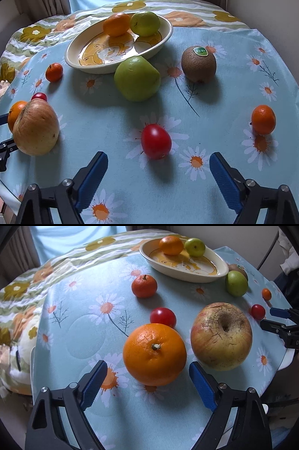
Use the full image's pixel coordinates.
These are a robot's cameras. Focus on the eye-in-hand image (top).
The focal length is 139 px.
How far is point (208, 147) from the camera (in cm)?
14.2
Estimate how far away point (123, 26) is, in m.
0.218
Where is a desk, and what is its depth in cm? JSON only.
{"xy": [236, 120], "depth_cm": 15.4}
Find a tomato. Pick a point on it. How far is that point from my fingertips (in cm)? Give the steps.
Where the fingertips would meet: pixel (159, 155), depth ≈ 12.9 cm
Tomato: pixel (156, 142), depth ≈ 12.2 cm
Forward = object depth − fingertip depth = 12.2 − 12.9 = -0.7 cm
Right of the fingertips ≈ -0.2 cm
Down from the fingertips ≈ -1.4 cm
Total distance = √(forward² + right² + down²) = √((-0.7)² + (-0.2)² + (-1.4)²) = 1.6 cm
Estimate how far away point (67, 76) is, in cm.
21.0
